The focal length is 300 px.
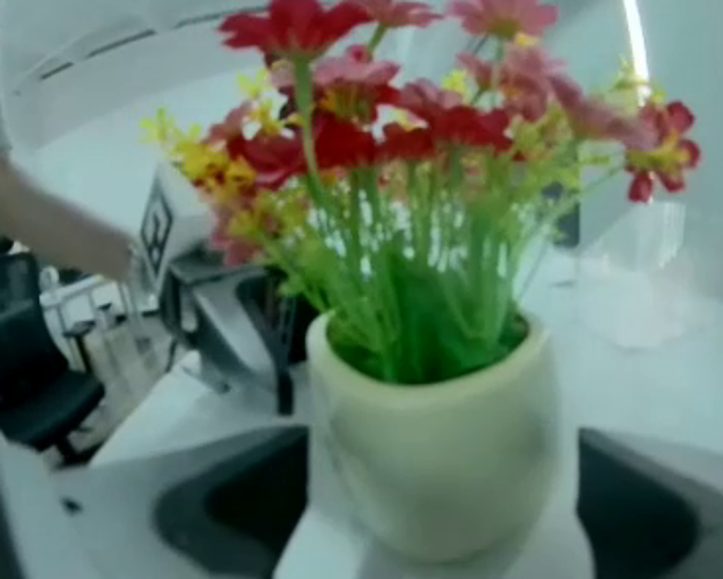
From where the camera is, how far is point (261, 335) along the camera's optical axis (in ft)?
0.442

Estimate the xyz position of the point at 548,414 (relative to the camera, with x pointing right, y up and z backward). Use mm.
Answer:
(61, -43, -82)

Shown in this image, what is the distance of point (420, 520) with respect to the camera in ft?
0.263

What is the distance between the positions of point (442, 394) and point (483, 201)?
0.061 m

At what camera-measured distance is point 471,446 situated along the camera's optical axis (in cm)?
7.1

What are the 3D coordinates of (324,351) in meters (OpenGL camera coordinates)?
(-0.014, -0.022, -0.109)

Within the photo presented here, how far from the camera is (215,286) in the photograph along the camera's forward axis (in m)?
0.160

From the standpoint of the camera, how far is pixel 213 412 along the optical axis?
0.712ft

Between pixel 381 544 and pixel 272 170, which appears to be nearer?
pixel 272 170

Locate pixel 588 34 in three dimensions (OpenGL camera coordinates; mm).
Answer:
(600, 758, -531)

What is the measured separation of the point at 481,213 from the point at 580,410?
5.30 inches

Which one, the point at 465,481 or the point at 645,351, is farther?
the point at 645,351

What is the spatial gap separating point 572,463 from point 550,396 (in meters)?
0.059

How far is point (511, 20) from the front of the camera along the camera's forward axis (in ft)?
0.184

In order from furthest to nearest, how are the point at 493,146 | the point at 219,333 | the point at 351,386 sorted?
the point at 219,333 → the point at 351,386 → the point at 493,146

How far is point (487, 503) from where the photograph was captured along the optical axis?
0.075 m

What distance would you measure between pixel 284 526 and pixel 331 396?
4.2 centimetres

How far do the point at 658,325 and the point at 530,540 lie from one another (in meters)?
0.197

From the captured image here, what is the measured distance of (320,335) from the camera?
0.398 ft

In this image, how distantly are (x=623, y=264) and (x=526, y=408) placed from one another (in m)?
0.276

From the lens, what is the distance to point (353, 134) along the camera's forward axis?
0.225 feet

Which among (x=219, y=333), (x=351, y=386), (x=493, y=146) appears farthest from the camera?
(x=219, y=333)
